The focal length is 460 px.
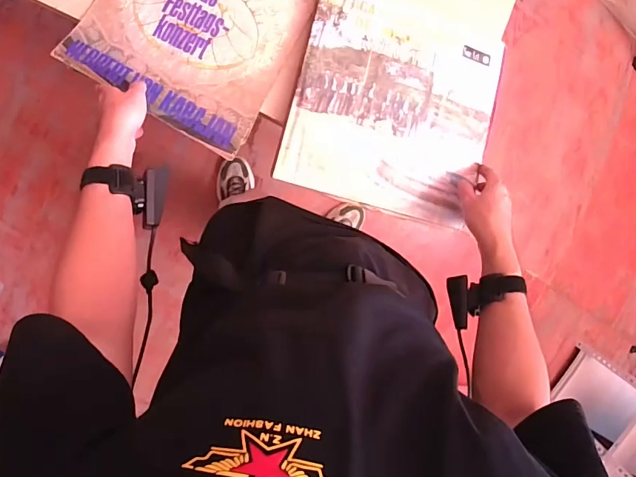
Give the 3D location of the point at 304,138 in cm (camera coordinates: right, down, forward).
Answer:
(-1.7, -14.1, 63.9)

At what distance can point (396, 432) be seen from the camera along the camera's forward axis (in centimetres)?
24.5

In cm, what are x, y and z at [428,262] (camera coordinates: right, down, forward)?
(39.4, 9.3, 160.0)

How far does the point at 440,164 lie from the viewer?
67.5 centimetres

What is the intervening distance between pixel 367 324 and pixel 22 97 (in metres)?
1.493

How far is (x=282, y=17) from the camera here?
627 millimetres

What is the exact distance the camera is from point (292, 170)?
2.127 feet

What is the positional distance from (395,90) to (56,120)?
3.964 feet

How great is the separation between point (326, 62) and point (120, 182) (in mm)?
342

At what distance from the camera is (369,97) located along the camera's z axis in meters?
0.639

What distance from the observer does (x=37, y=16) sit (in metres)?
1.211

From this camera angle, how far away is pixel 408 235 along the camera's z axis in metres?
1.552

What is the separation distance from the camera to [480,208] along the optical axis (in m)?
0.581

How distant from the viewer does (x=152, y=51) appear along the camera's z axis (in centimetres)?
61.2

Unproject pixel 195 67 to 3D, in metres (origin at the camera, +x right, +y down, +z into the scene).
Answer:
(-0.179, -0.255, 0.630)

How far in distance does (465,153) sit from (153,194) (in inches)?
18.17
